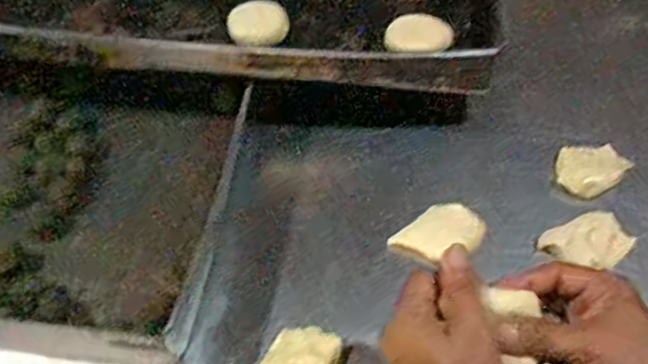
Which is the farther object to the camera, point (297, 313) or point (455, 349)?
point (297, 313)

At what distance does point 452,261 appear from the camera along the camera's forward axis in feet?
1.28

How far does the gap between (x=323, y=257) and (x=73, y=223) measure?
0.857 feet

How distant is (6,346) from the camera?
1.800 feet

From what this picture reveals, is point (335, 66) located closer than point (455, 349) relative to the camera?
No

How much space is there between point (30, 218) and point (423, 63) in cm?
43.5

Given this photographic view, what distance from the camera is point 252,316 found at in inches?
22.33

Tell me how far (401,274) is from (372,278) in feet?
0.10

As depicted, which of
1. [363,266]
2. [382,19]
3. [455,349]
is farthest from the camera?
[382,19]

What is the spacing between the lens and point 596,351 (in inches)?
14.02

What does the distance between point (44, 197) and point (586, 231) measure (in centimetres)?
54.9

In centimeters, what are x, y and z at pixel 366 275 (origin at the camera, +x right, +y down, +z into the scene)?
(4.2, 9.2, 60.0)

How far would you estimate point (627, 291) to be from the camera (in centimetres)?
38.0

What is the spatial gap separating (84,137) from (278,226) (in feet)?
0.82

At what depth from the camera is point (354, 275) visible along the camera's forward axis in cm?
59.8

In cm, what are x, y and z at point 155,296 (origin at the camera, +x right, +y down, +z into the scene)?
(-15.8, 10.7, 57.3)

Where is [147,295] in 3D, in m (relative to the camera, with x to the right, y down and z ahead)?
(-0.167, 0.107, 0.576)

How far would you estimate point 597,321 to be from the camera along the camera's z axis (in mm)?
367

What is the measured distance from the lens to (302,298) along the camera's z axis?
579 millimetres

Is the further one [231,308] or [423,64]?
[423,64]

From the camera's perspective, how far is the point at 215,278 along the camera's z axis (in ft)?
1.91

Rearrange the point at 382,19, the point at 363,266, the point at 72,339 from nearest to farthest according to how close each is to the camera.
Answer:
the point at 72,339, the point at 363,266, the point at 382,19

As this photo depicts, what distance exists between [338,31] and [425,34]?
0.329ft
